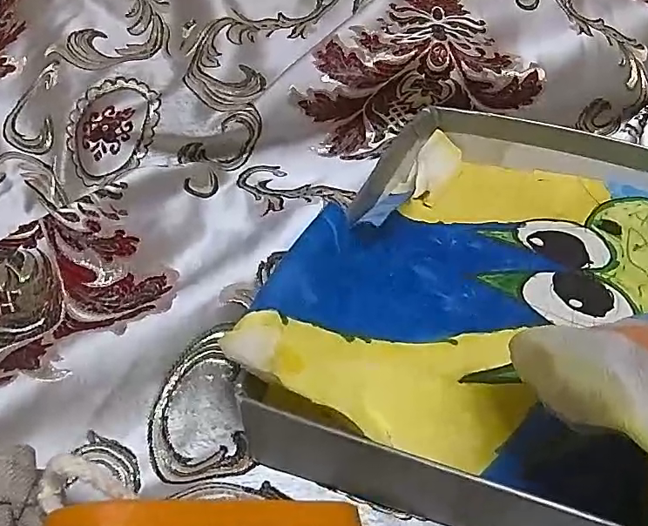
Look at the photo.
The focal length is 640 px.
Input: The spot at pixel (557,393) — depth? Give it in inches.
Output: 7.0 in
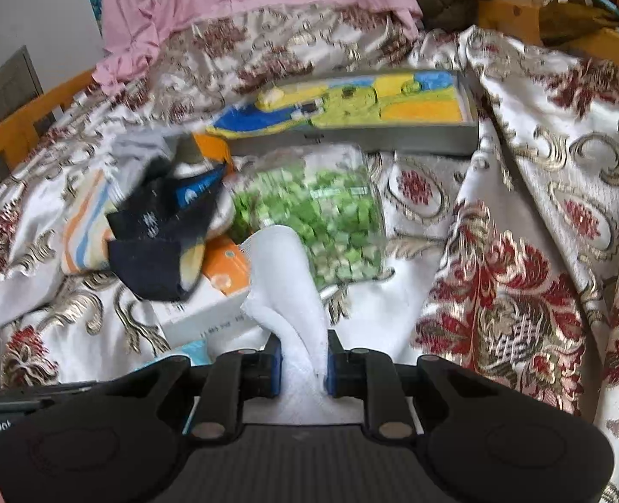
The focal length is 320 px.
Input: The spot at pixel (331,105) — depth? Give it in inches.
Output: 18.7 in
